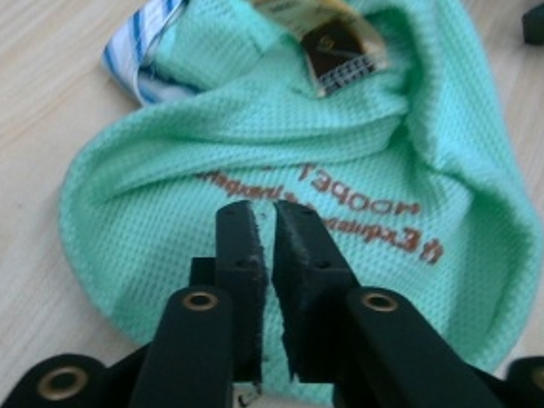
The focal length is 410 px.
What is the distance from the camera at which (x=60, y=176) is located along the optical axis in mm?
133

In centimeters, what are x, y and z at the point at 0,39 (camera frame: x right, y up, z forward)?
(-10.6, 6.5, 15.1)

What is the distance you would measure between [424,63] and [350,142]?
1.25 inches

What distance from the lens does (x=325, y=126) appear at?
4.64 inches

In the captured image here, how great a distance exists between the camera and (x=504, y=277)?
0.113 m

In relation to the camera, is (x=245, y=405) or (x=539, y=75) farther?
(x=539, y=75)

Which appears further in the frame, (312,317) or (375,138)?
(375,138)

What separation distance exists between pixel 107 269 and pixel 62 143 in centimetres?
6.5

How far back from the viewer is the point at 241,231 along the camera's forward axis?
0.086 meters

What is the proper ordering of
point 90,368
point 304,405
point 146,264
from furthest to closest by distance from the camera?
1. point 304,405
2. point 146,264
3. point 90,368

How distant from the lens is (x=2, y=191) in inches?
4.99

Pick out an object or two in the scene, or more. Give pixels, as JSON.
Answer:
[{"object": "gold-and-dark tag", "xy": [317, 29]}]

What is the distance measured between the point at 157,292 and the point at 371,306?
0.050 m

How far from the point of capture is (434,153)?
118mm

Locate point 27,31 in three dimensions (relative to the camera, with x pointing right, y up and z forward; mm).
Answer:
(-97, 69, 155)

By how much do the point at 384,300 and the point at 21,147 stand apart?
128mm

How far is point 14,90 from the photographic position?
0.143m

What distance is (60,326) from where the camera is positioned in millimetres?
115
